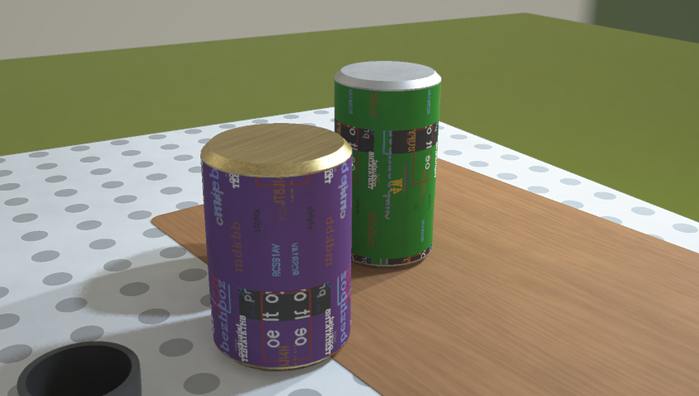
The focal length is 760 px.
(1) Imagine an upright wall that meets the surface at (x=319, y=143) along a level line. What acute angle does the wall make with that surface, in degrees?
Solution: 90 degrees
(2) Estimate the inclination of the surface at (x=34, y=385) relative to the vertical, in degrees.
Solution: 2 degrees
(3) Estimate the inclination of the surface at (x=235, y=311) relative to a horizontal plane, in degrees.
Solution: 90 degrees
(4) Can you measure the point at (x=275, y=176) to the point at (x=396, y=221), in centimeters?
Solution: 14.8 centimetres
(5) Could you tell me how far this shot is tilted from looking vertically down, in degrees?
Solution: 68 degrees
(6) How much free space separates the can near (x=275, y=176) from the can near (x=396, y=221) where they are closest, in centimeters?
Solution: 5.4 centimetres
